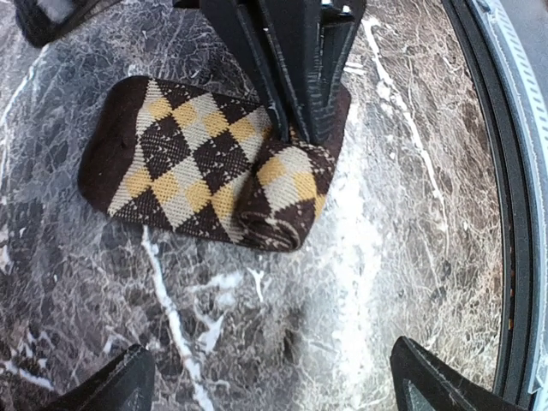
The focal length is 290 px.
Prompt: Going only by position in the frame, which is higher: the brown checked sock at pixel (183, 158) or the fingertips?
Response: The brown checked sock at pixel (183, 158).

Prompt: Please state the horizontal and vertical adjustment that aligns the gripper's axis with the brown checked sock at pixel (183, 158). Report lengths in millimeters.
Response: Left: 43 millimeters and up: 52 millimeters.

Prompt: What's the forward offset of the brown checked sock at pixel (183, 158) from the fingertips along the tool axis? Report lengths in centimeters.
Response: 7 centimeters.

